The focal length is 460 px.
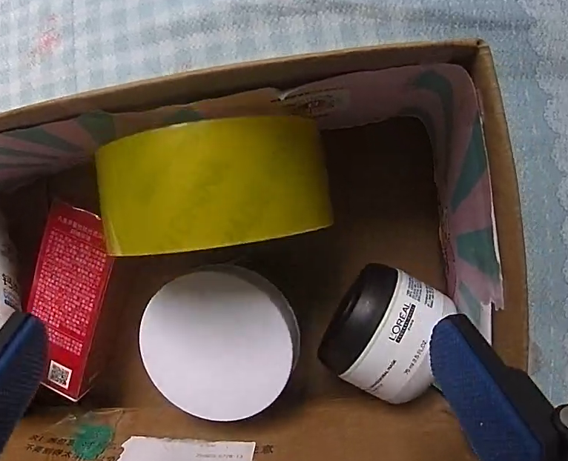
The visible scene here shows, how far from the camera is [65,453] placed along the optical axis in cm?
19.0

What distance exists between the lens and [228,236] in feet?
0.49

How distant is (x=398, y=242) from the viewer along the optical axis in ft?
0.72

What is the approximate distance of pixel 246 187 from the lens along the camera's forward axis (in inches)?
5.81

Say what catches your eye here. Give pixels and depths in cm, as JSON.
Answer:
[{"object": "white round lid", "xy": [216, 351], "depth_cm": 18.2}, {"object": "yellow tape roll", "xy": [216, 196], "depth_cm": 14.6}, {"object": "black cap", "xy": [360, 319], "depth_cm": 17.9}]

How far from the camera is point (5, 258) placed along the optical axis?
208 mm

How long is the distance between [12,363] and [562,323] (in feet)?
0.82

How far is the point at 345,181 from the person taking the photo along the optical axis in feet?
0.72

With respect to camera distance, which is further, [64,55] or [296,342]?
[64,55]

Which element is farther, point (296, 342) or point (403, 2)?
point (403, 2)

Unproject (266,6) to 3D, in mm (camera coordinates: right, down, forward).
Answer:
(-7, -116, 217)

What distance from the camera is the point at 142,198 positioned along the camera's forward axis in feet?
0.49

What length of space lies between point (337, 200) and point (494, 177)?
0.10 metres

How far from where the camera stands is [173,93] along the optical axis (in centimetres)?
13.8

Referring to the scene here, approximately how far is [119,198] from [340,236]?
110mm

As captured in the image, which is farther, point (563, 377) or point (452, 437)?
point (563, 377)

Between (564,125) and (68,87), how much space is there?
0.28 metres

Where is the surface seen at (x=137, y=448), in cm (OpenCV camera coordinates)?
(-6.7, 10.7, 19.4)
